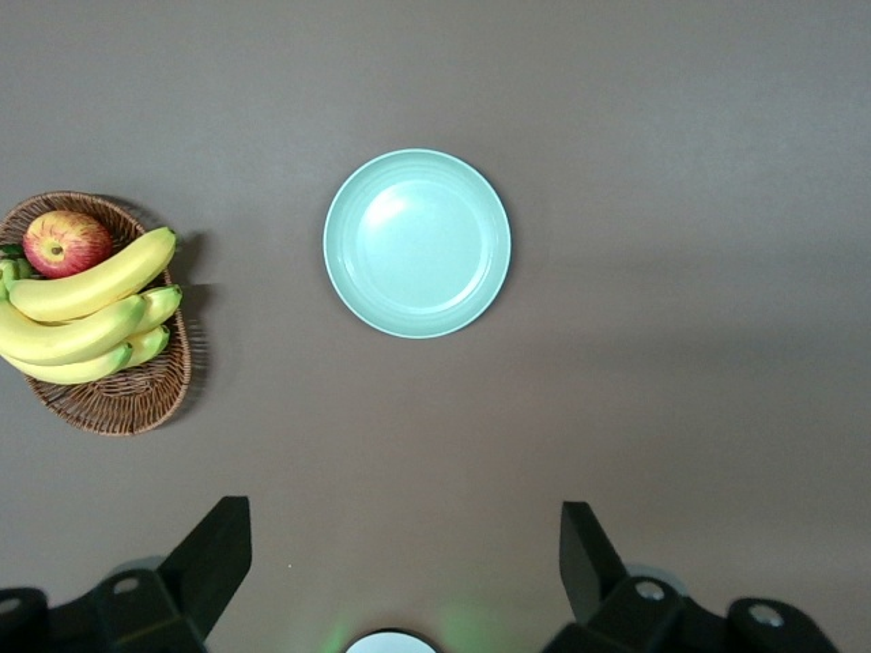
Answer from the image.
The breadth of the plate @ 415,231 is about 20 cm.
